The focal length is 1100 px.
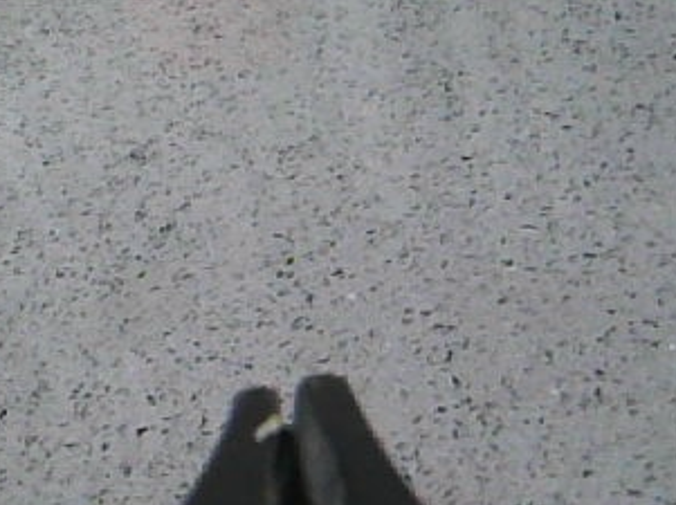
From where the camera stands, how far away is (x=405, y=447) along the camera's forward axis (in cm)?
26.5

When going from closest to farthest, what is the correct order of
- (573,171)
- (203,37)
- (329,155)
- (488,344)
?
(488,344)
(573,171)
(329,155)
(203,37)

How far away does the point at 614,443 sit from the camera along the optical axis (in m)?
0.257

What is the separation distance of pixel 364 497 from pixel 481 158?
0.240 m

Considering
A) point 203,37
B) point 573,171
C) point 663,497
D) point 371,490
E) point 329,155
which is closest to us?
point 371,490

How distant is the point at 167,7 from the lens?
0.400m

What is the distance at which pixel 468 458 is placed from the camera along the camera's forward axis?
260mm

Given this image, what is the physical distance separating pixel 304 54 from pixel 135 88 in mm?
59

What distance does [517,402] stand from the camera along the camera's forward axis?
0.268 m

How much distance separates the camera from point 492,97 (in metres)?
0.338

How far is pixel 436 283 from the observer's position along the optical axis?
29.5 cm

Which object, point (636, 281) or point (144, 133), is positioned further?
point (144, 133)

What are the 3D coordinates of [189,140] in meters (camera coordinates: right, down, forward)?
(-0.047, -0.036, 0.349)

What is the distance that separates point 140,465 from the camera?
27.4cm

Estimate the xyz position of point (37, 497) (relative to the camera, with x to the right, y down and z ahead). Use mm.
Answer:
(-73, 59, 273)

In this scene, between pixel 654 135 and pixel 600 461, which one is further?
pixel 654 135

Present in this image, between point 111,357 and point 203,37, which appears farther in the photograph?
point 203,37

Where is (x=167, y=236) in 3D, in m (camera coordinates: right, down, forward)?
(-0.050, -0.005, 0.323)

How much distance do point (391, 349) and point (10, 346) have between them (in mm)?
107

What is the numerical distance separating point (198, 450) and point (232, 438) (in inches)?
7.02

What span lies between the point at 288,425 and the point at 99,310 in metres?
0.208

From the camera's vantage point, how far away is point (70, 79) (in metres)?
0.382

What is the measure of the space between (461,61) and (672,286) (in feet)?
0.352
